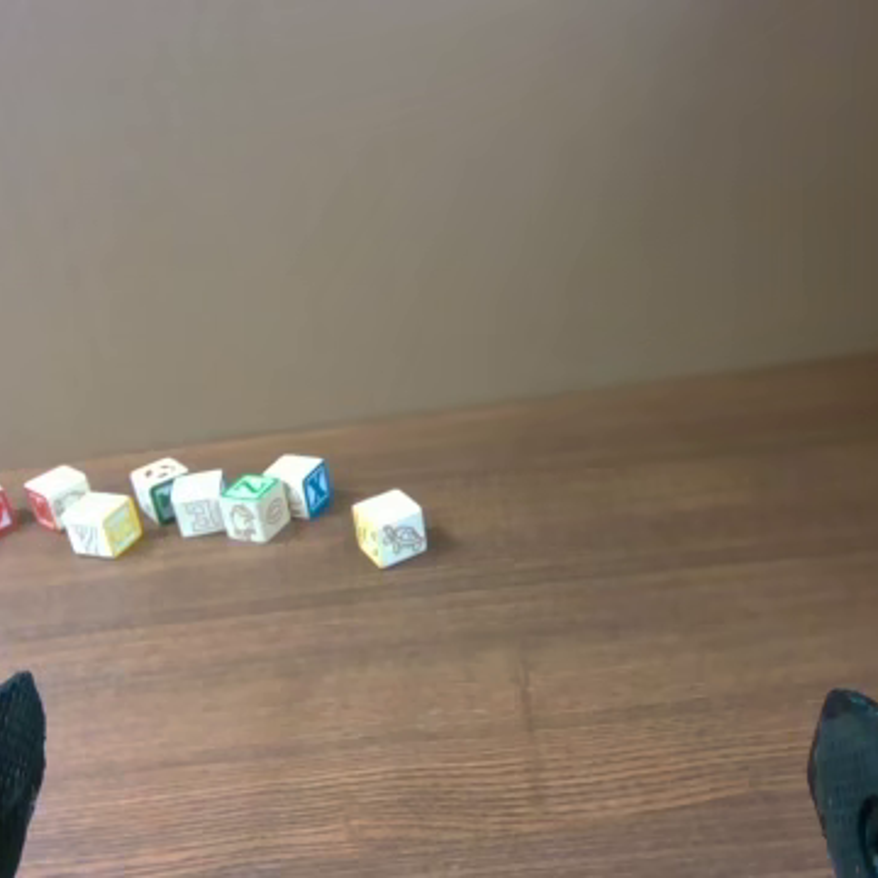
(1) How far is it from the fingertips to the outline-printed cube near x=254, y=508 in cm? Number only.
Solution: 40.1
(2) How far is it from the fingertips to the whitish wooden cube near x=391, y=523 in cm? Number only.
Solution: 35.1
